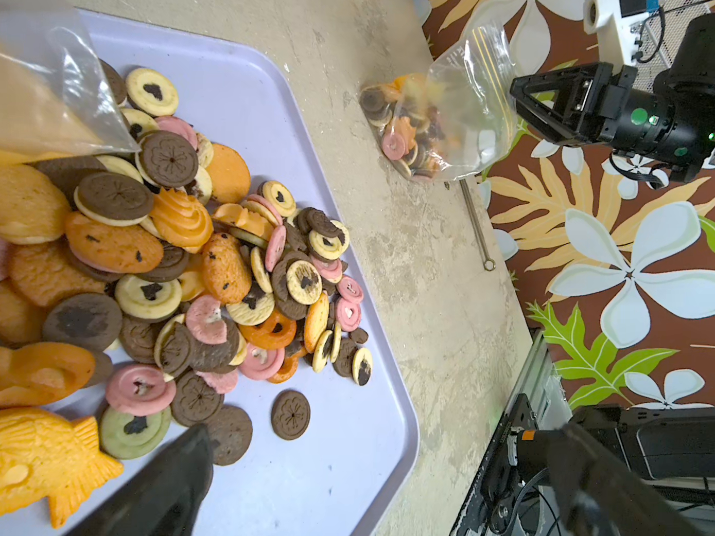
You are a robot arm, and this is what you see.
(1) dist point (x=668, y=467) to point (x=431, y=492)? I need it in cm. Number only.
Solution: 25.4
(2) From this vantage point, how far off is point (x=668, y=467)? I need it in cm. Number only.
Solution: 35.0
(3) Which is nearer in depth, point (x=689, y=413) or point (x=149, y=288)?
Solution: point (x=149, y=288)
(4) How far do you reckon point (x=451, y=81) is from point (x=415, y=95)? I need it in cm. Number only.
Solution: 5.5
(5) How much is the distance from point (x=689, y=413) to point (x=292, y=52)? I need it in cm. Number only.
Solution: 55.0
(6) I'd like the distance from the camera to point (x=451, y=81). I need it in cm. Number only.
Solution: 37.4
